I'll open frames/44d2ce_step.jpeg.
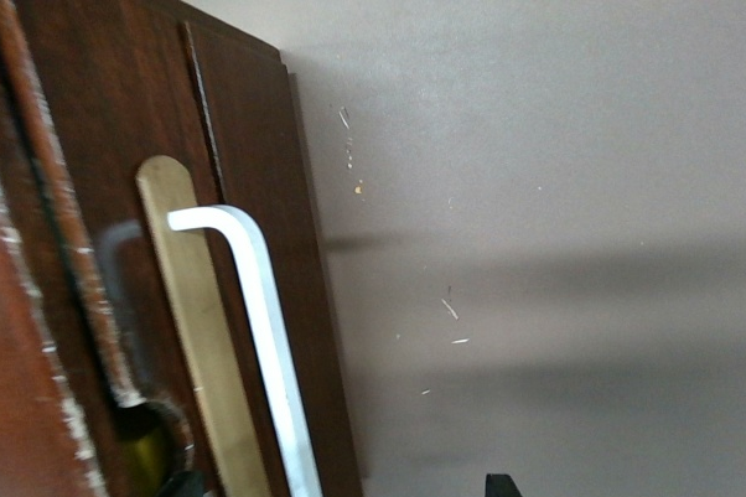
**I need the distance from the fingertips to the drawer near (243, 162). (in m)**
0.162m

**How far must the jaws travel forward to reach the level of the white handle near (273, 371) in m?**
0.026m

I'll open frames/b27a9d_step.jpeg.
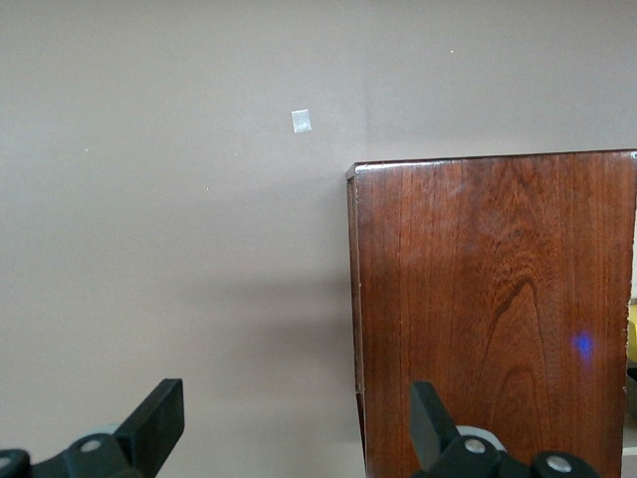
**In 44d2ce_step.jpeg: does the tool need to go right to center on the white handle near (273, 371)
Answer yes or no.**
No

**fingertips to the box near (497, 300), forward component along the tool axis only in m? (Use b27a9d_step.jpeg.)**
0.197m

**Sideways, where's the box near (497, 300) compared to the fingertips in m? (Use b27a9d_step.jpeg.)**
Right by 0.175m

